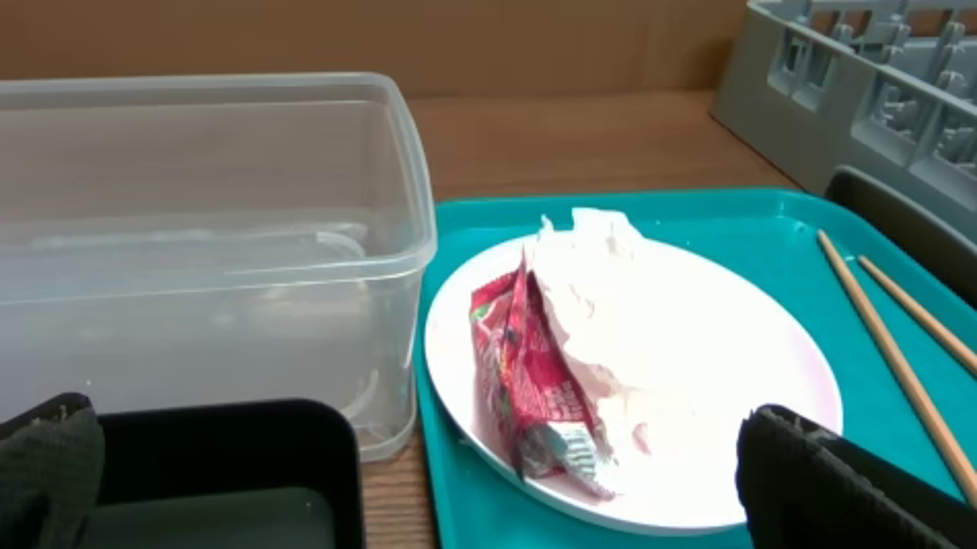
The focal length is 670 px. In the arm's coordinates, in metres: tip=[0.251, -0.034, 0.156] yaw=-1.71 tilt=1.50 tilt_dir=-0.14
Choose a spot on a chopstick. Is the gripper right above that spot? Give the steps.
Chopstick: at (959, 463)
Where the gripper would land: below the picture
Offset right in the picture ≈ 0.233 m
Offset up in the picture ≈ 0.119 m
Picture right, in the arm's axes = (cos(yaw), sin(yaw)) = (cos(-1.71), sin(-1.71)) = (-0.139, -0.990)
Picture up, in the arm's axes = (-sin(yaw), cos(yaw)) = (0.990, -0.139)
Move = offset right · picture right + offset up · picture up = 0.233 · (-0.139, -0.990) + 0.119 · (0.990, -0.139) = (0.085, -0.247) m
Goal = tip + move = (0.251, -0.034) + (0.085, -0.247) = (0.336, -0.281) m
Length of the move = √(0.085² + (-0.247)²) = 0.261 m
Lined up (within 0.02 m)? 0.261 ≥ 0.02, so no
